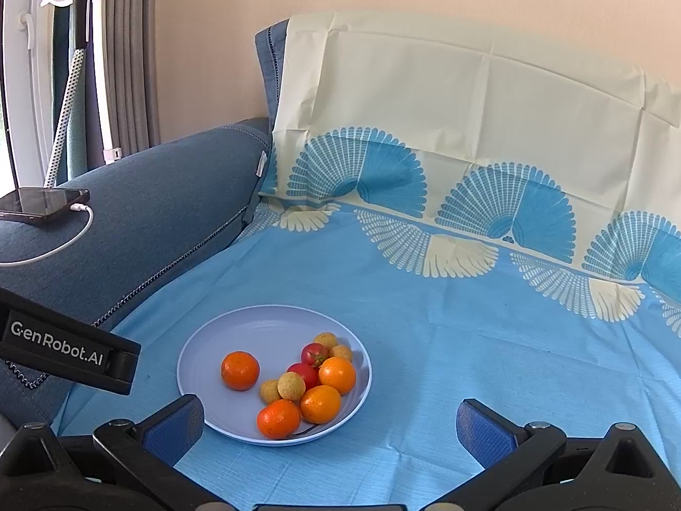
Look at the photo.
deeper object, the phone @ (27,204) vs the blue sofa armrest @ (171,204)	the blue sofa armrest
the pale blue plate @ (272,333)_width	7.5 inches
